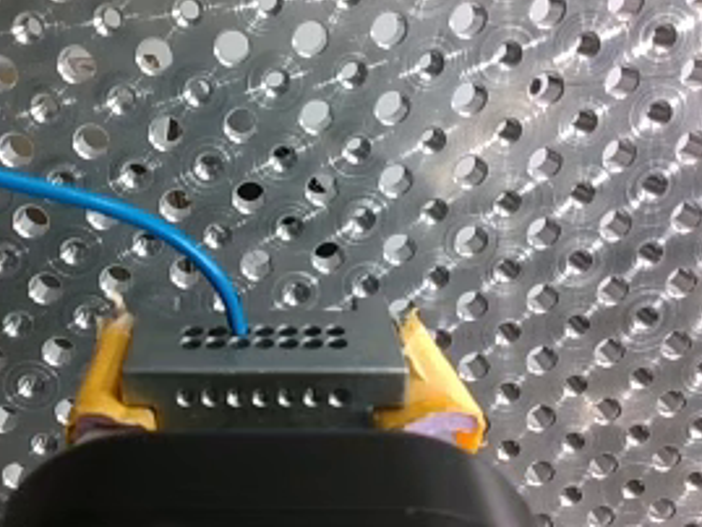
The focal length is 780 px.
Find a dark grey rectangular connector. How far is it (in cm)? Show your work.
Position in the image: (314, 369)
Endpoints: (123, 371), (405, 367)
Apparent size = √((405 − 123)² + (371 − 367)²) = 282 px
Actual size ≈ 4.3 cm
Distance from the camera = focal length × actual size / apparent size = 780 × 4.3 / 282 = 11.9 cm
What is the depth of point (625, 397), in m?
0.240
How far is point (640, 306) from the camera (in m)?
0.230
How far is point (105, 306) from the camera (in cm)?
22.4
